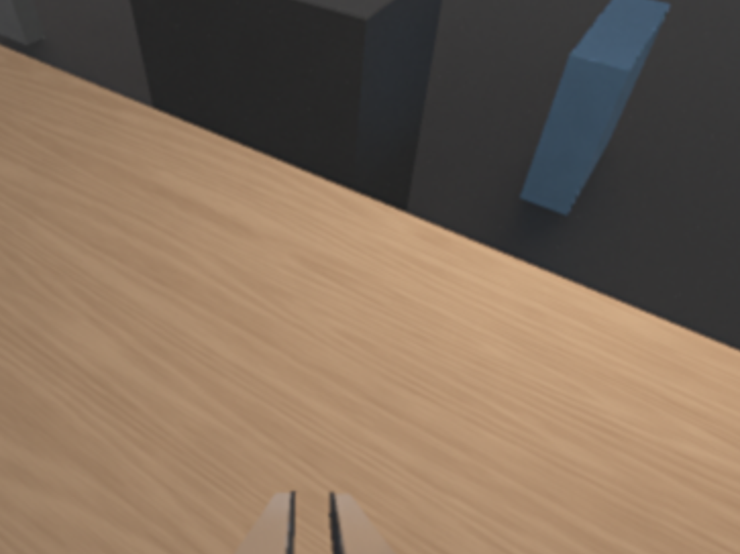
Q: Identify the one closer to the camera: point 626,200 or point 561,436.
A: The closer one is point 561,436.
Q: Estimate how far point 186,408 lies from point 635,125 in the physical scene. Measure in feet.
A: 7.8 feet
Q: Point 561,436 is how far from point 626,200 (feet)?
A: Just about 6.0 feet.
Q: Point 518,51 vs point 584,84: is the first one farther from the camera?
A: yep
Q: Estimate the distance between the camera and point 186,408. Measure in feet.
A: Point 186,408 sits about 1.4 feet away.
Q: What is the distance between the camera and point 451,442 (feet)?
A: Looks like 1.4 feet.
Q: Checking: how far is point 635,125 from my camera right now (feet)?
A: Close to 7.9 feet.
Q: Any idea how far point 518,51 is from point 451,442 (feet)?
A: About 8.7 feet.
